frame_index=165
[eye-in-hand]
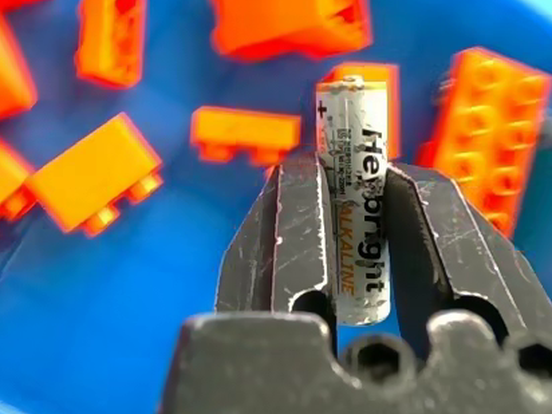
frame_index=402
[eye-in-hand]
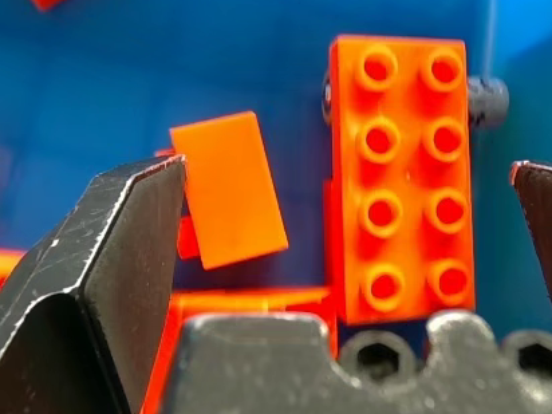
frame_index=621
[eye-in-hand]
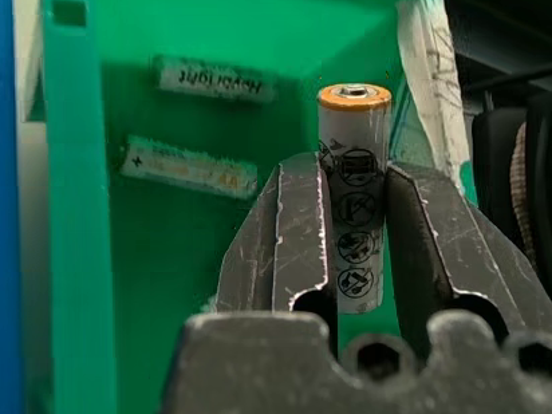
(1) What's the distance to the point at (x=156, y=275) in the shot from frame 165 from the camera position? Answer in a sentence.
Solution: Along the camera's viewing axis, the point at (x=156, y=275) in the shot from frame 165 is 17.2 cm out.
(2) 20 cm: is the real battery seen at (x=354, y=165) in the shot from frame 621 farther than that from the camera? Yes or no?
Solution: No
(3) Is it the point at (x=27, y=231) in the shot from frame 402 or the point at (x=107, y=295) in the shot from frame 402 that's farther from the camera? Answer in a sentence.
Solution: When the point at (x=27, y=231) in the shot from frame 402 and the point at (x=107, y=295) in the shot from frame 402 are compared by camera distance, the farther is the point at (x=27, y=231) in the shot from frame 402.
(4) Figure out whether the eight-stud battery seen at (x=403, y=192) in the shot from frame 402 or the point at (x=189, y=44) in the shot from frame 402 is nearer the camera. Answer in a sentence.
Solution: Between the eight-stud battery seen at (x=403, y=192) in the shot from frame 402 and the point at (x=189, y=44) in the shot from frame 402, the nearer to the camera turns out to be the eight-stud battery seen at (x=403, y=192) in the shot from frame 402.
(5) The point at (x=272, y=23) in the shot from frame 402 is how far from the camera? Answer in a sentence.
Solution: From the look of it, the point at (x=272, y=23) in the shot from frame 402 is 15.0 cm from the camera.
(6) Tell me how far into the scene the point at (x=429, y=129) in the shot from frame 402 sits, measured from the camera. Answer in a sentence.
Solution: The camera sees the point at (x=429, y=129) in the shot from frame 402 at a depth of 12.4 cm.
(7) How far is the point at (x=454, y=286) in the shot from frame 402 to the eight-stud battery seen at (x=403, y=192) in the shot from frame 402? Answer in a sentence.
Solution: The point at (x=454, y=286) in the shot from frame 402 and the eight-stud battery seen at (x=403, y=192) in the shot from frame 402 sit about 2.5 cm from each other.
